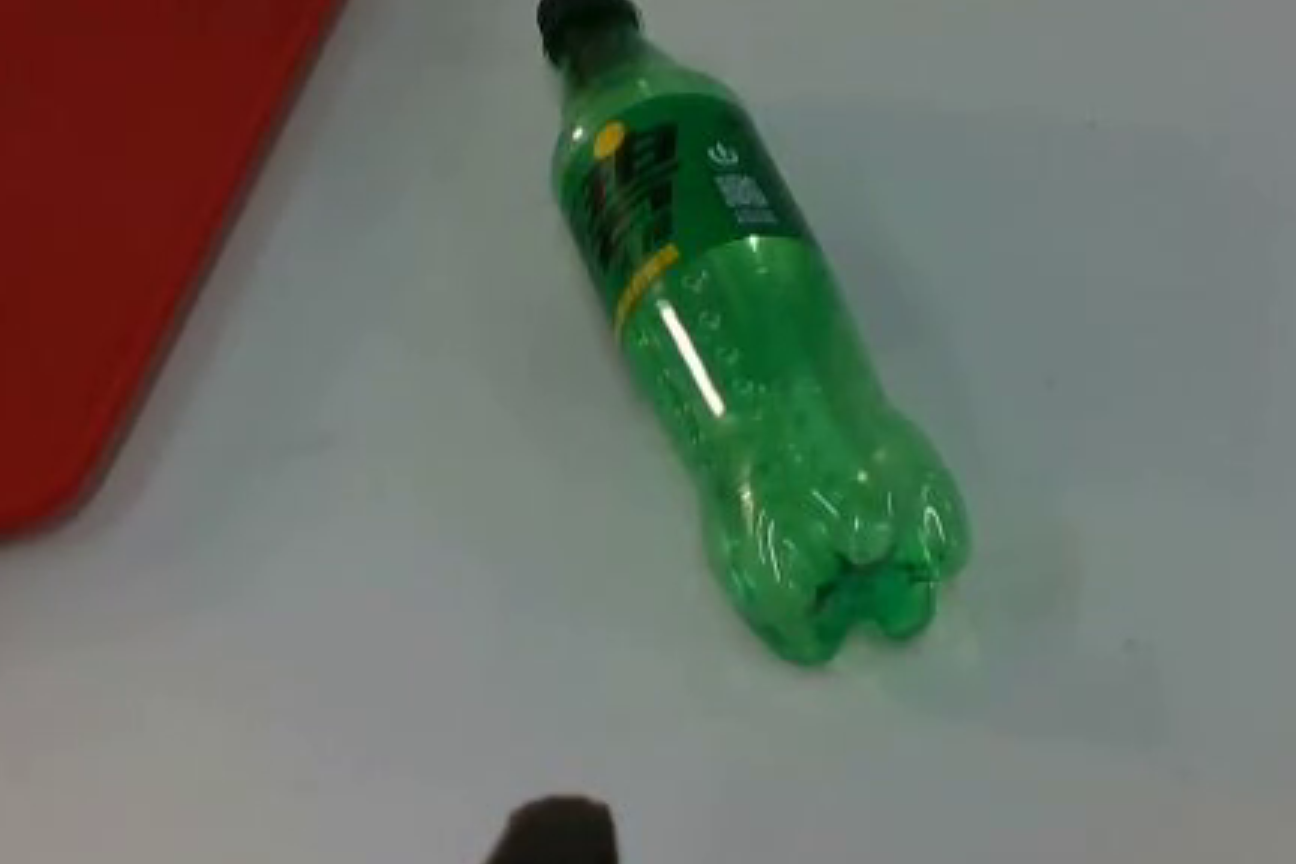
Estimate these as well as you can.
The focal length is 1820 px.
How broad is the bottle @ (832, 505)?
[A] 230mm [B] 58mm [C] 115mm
[B]
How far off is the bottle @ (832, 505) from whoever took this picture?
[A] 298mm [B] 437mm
[B]
